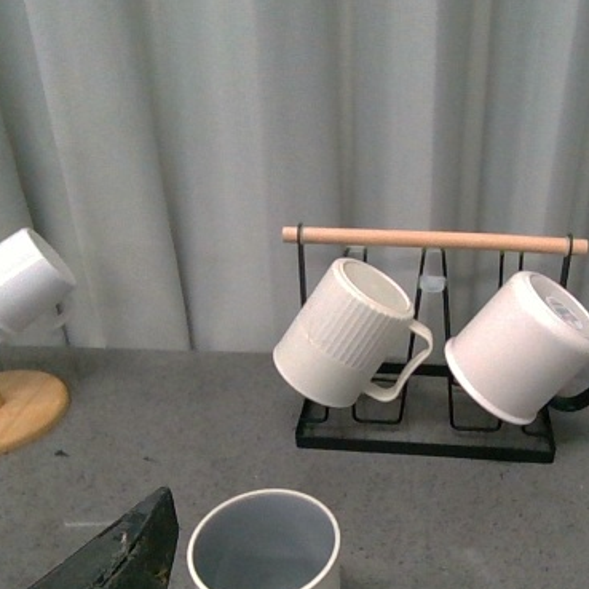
| range to the cup located at (x=264, y=553) from gripper tips | 0.325 metres |
